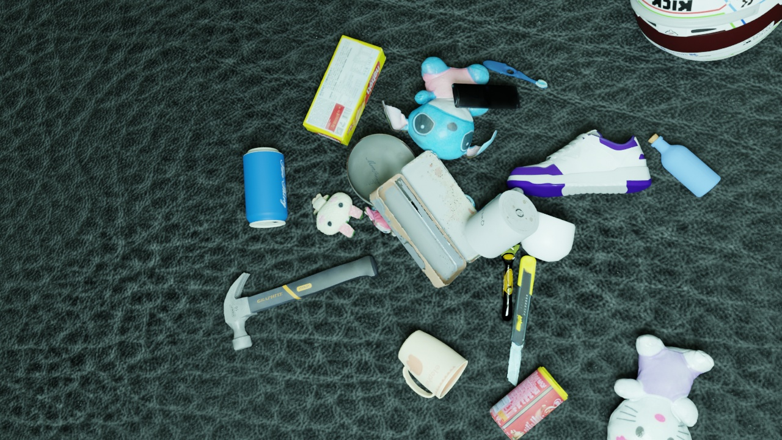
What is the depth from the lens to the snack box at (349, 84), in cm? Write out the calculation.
Opposite edges: (367, 43), (324, 136)
Actual span across the line of sight: about 20.5 cm
Apparent span = sqrt((367 - 324)^2 + (136 - 43)^2) = 102 px
Focal length: about 560 px
Depth = focal length * actual span / apparent span = 560 * 20.5 / 102 = 112.5 cm
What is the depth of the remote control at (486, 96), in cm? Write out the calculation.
Opposite edges: (453, 96), (519, 97)
Actual span across the line of sight: about 12.0 cm
Apparent span = sqrt((519 - 453)^2 + (97 - 96)^2) = 66 px
Depth = focal length * actual span / apparent span = 560 * 12.0 / 66 = 101.8 cm
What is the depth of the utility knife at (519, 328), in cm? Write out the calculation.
Opposite edges: (529, 255), (513, 385)
Actual span across the line of sight: about 23.6 cm
Apparent span = sqrt((529 - 513)^2 + (385 - 255)^2) = 131 px
Depth = focal length * actual span / apparent span = 560 * 23.6 / 131 = 100.9 cm
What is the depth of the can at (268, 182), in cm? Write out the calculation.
Opposite edges: (262, 147), (267, 228)
Actual span across the line of sight: about 15.9 cm
Apparent span = sqrt((267 - 262)^2 + (228 - 147)^2) = 81 px
Depth = focal length * actual span / apparent span = 560 * 15.9 / 81 = 109.9 cm
